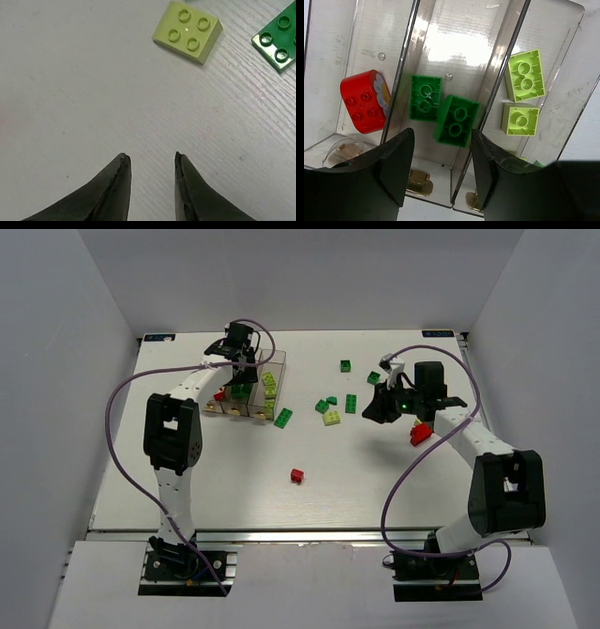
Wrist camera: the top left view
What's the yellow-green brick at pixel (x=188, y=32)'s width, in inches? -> 1.7
